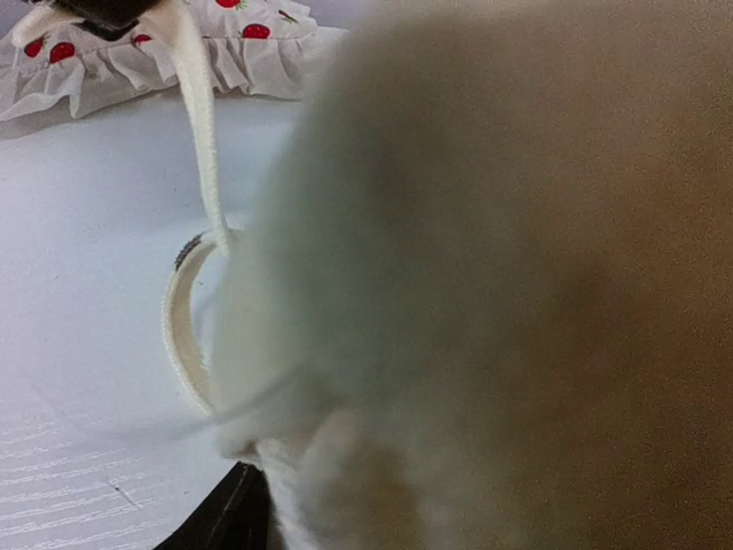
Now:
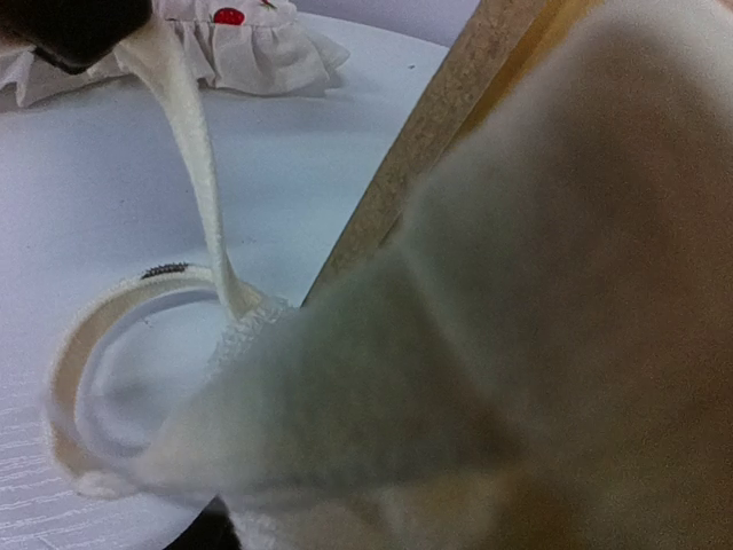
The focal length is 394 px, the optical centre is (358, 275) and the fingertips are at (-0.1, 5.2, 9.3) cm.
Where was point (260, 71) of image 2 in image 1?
[289, 78]
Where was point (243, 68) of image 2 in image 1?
[273, 75]
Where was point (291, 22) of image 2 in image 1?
[312, 33]
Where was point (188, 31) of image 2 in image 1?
[221, 46]
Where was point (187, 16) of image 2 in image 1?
[218, 34]
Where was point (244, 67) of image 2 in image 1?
[274, 74]
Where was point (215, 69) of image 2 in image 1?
[248, 78]
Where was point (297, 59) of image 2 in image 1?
[321, 65]
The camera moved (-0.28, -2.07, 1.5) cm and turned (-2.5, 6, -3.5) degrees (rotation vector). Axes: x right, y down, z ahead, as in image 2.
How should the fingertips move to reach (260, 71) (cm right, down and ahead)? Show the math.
Match in image 1: (289, 78)
Lens distortion: significant, but it mostly cancels in the depth
With the camera's turn undone = (289, 78) rotated by (2.5, -6, 3.5) degrees = (257, 46)
Disparity in y = 46 - 71 = -25 px
Pixels from centre = 46 - 275 = -229 px
Depth = (focal length * move down - pixels from centre * move ahead) / disparity = (394 * (-2.07) - (-229) * 1.5) / (-25) = (-815.58 - (-343.5)) / (-25) = -472.08 / (-25) = 18.9 cm
Right of the camera: about -5.3 cm
Down from the camera: about -11.0 cm
Offset = (right, down, depth) - fingertips = (-5.3, -11.0, 18.9) - (-0.1, 5.2, 9.3) = (-5.2, -16.2, 9.6) cm
Between the fingers? no
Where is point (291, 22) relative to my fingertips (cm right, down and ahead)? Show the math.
Match in image 1: (312, 33)
Lens distortion: significant, but it mostly cancels in the depth
With the camera's turn undone = (312, 33) rotated by (2.5, -6, 3.5) degrees = (284, 1)
Disparity in y = 1 - 22 = -21 px
Pixels from centre = 1 - 275 = -274 px
Depth = (focal length * move down - pixels from centre * move ahead) / disparity = (394 * (-2.07) - (-274) * 1.5) / (-21) = (-815.58 - (-411)) / (-21) = -404.58 / (-21) = 19.3 cm
Right of the camera: about -3.9 cm
Down from the camera: about -14.6 cm
Offset = (right, down, depth) - fingertips = (-3.9, -14.6, 19.3) - (-0.1, 5.2, 9.3) = (-3.8, -19.8, 10.0) cm
Between the fingers? no
